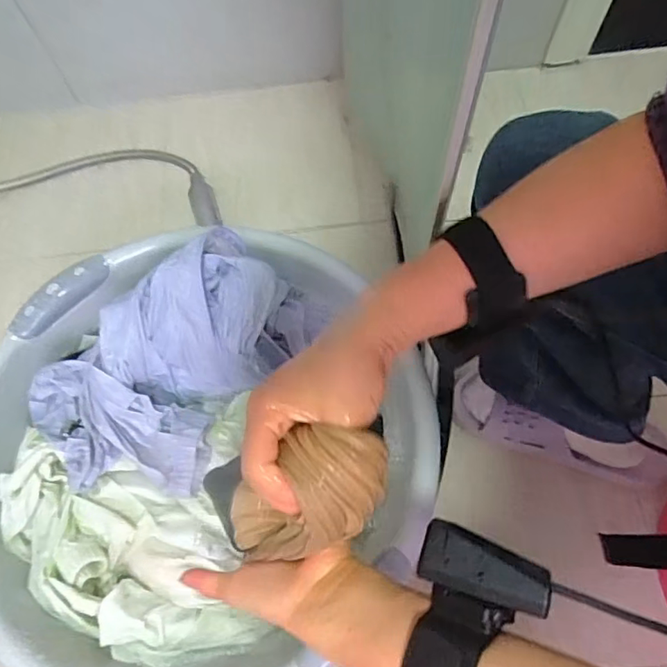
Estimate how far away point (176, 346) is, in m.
0.471
